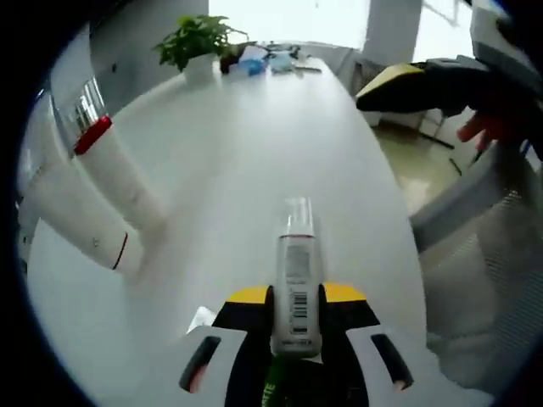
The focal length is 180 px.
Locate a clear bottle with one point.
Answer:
[297, 254]

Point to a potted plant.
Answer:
[199, 42]

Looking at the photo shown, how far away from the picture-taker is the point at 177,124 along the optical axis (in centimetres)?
30.1

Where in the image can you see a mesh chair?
(475,254)

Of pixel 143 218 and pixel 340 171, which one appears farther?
pixel 340 171

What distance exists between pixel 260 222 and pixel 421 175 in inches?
77.70

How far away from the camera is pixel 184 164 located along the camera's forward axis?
0.718 feet

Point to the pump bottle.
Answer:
(110, 165)

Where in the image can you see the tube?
(81, 216)

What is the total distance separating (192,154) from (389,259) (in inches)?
11.22

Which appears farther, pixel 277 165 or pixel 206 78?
pixel 206 78

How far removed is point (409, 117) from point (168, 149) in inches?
106.90

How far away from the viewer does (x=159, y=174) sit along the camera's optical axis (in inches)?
8.13

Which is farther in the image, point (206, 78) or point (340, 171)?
point (206, 78)

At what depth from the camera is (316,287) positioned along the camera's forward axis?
0.342 ft

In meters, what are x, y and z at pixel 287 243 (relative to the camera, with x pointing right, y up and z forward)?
(-0.002, -0.025, 0.127)

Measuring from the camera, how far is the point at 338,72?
1.464 meters

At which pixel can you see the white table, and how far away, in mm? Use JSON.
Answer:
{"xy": [254, 153], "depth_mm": 233}

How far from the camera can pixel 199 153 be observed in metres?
0.232

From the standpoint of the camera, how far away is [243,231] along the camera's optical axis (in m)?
0.162

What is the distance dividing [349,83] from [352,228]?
197.9cm

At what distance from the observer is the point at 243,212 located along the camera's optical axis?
0.175 metres

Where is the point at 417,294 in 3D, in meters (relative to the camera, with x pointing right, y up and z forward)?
(0.123, -0.083, 0.127)
